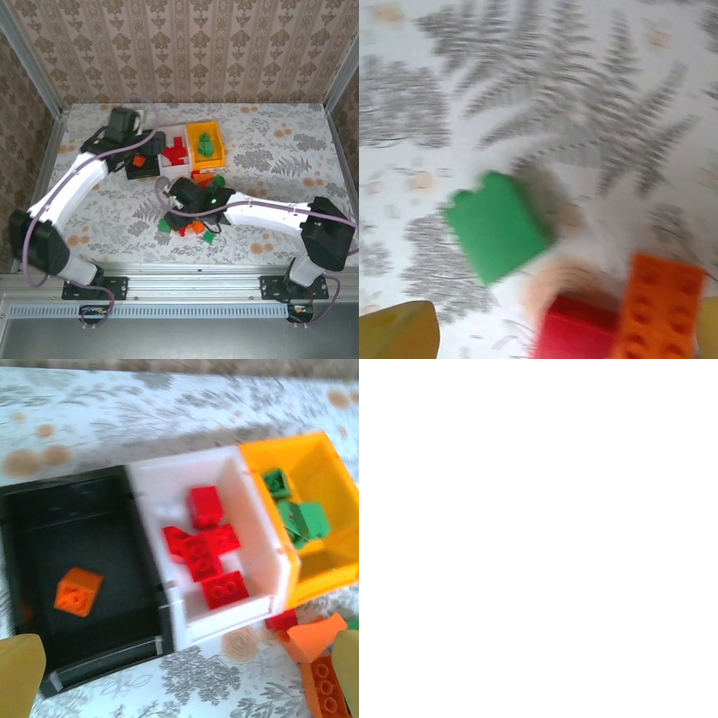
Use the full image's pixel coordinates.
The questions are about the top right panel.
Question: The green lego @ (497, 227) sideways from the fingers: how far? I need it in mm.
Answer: 29 mm left

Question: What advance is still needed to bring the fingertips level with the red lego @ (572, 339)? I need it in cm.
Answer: 4.1 cm

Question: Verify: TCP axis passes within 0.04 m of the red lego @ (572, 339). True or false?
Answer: false

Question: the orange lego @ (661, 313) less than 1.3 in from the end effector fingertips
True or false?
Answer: false

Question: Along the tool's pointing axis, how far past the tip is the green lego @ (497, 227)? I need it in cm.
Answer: 6.7 cm

